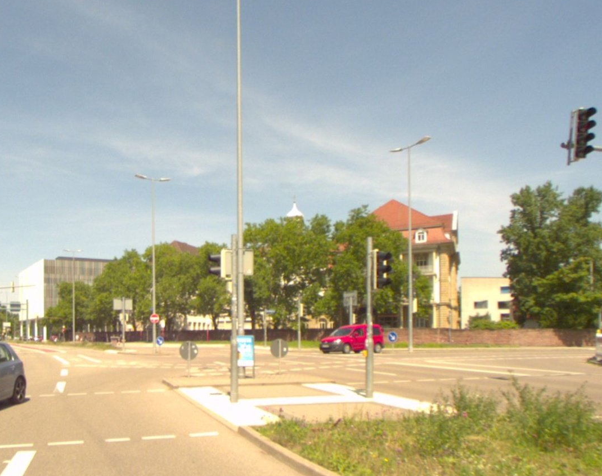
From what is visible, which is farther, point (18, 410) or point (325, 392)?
point (325, 392)

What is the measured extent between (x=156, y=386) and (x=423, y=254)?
254 ft

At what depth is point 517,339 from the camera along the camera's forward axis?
7413 centimetres

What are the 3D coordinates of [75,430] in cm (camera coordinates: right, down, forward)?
(-381, 322, 776)

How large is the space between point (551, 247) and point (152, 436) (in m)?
80.9

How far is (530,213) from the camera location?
8753cm

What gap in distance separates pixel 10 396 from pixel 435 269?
79.5 m

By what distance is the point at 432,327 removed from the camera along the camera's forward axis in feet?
284

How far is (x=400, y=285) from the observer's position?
74894 millimetres

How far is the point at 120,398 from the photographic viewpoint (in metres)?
11.7

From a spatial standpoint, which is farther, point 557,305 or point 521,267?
point 521,267

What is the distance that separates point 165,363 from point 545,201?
72.7 meters

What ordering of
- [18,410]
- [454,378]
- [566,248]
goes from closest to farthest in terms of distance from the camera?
[18,410] → [454,378] → [566,248]

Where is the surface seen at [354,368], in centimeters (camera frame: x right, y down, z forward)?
(196, 531, 2182)

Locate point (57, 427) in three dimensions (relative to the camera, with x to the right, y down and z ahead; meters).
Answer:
(-4.22, 3.26, 7.89)

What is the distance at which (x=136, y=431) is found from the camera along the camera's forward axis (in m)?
7.79

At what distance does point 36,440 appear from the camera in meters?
6.90

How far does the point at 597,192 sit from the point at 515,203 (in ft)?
54.0

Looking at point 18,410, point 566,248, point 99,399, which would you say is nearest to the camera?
point 18,410

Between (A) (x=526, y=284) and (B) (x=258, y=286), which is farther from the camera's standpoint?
(A) (x=526, y=284)

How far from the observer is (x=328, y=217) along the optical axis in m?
80.5

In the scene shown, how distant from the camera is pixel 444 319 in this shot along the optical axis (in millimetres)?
86198

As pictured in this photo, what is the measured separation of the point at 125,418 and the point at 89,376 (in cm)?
984
